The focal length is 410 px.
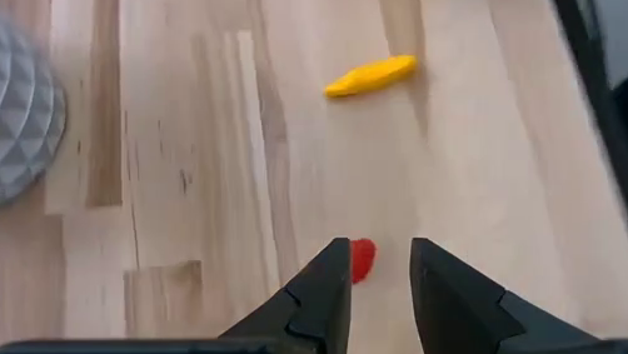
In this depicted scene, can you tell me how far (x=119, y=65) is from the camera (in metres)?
0.282

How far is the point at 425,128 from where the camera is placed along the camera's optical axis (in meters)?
0.268

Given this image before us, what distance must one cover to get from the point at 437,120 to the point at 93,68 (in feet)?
0.757

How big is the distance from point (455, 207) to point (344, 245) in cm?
17.6

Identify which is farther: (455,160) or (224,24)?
(224,24)

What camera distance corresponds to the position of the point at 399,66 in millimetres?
268

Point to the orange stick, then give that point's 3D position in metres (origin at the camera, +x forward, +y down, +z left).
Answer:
(372, 75), at (0.267, -0.067, -0.039)

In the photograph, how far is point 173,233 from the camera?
9.79 inches

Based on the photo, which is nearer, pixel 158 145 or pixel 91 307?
pixel 91 307

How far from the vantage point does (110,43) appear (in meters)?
0.287

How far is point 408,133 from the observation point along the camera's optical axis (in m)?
0.267

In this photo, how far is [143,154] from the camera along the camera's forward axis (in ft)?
0.864

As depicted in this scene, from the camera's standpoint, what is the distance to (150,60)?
0.928ft

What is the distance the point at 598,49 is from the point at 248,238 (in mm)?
287

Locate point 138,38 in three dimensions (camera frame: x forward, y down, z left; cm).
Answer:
(28.8, -9.4, 11.8)

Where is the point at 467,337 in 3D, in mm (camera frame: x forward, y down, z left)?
(68, 28, -27)

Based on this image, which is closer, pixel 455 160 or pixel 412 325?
pixel 412 325

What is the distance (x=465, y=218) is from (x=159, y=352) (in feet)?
0.792
